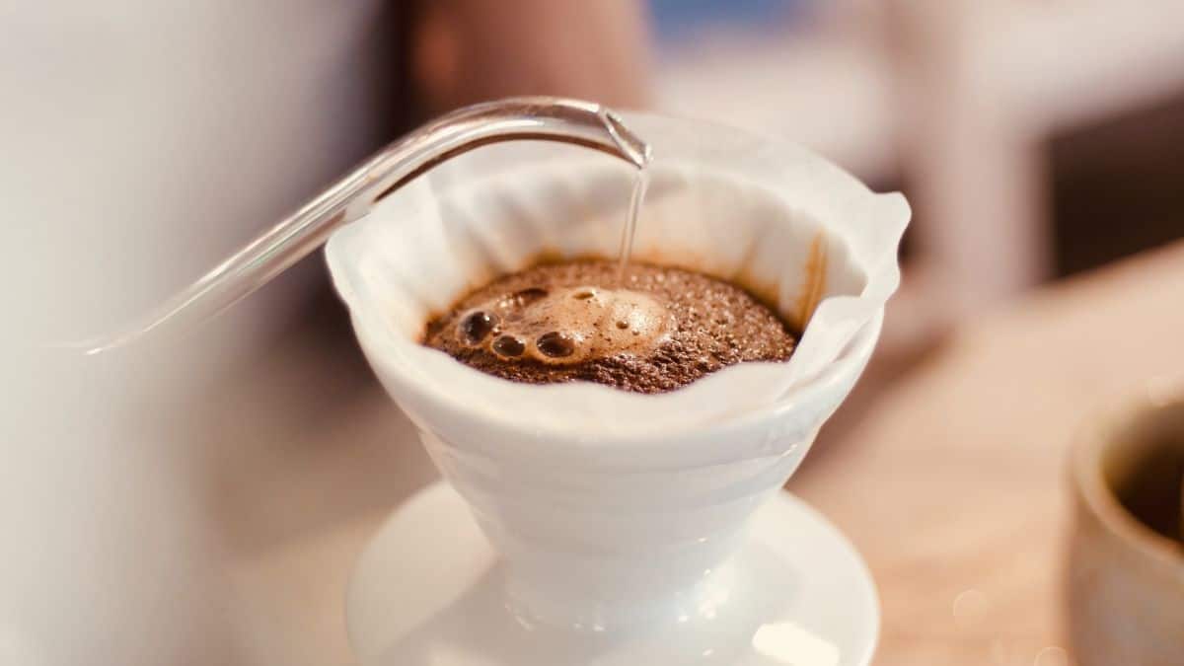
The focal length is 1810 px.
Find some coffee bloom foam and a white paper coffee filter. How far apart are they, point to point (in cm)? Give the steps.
Coffee bloom foam: pixel (567, 325), depth ≈ 36.5 cm
White paper coffee filter: pixel (584, 213), depth ≈ 39.6 cm
Gap in the image plane ≈ 2.5 cm
Depth gap = 39.6 − 36.5 = 3.1 cm
Distance = √(gap in the image plane² + depth gap²) = √(2.5² + 3.1²) = 4.0 cm
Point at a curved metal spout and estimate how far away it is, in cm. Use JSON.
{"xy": [385, 183], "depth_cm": 35.5}
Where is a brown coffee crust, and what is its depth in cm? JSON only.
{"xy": [669, 364], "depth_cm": 35.9}
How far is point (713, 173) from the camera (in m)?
0.39
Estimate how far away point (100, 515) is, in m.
0.40
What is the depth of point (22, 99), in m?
0.41
